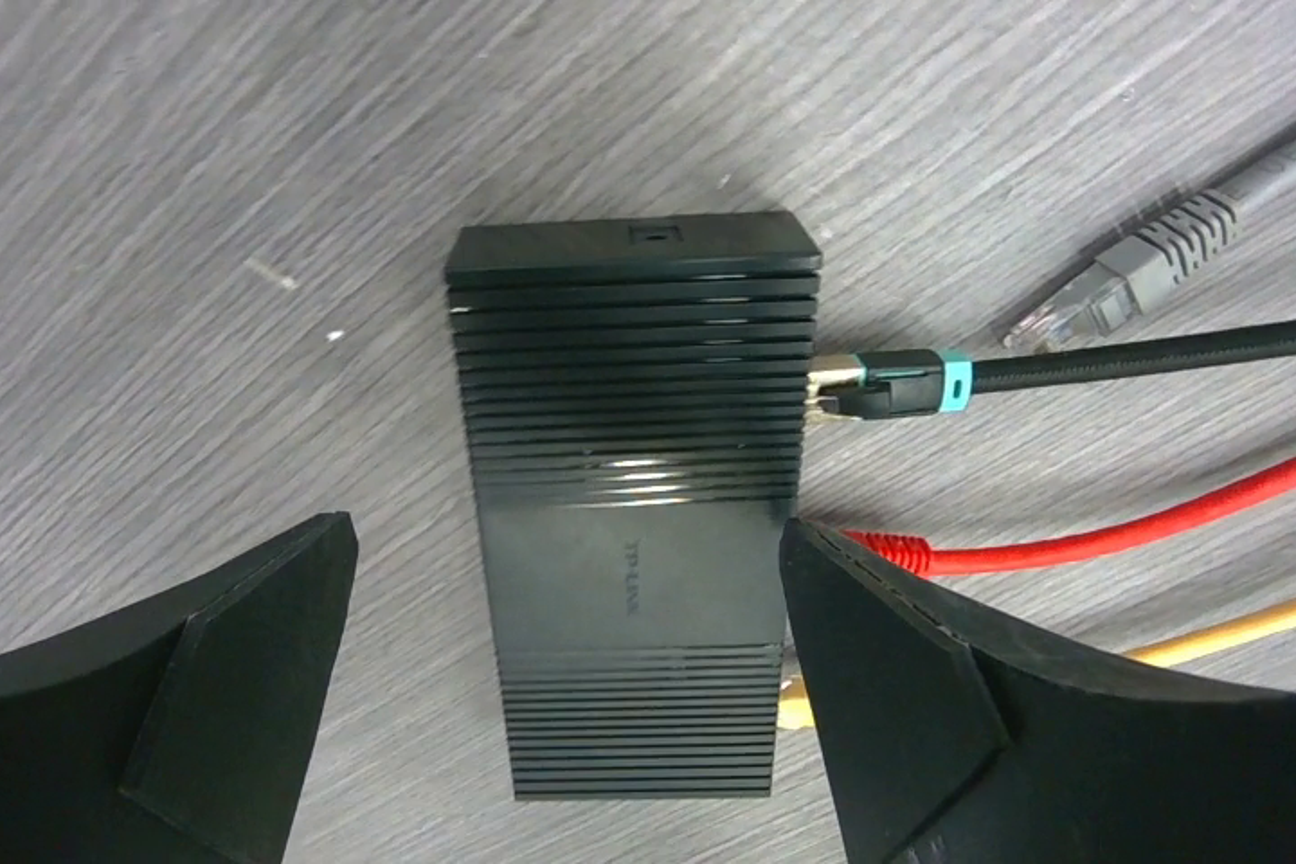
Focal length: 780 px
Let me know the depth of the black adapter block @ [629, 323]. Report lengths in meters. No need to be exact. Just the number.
0.14
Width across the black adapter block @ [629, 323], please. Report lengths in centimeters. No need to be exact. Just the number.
6
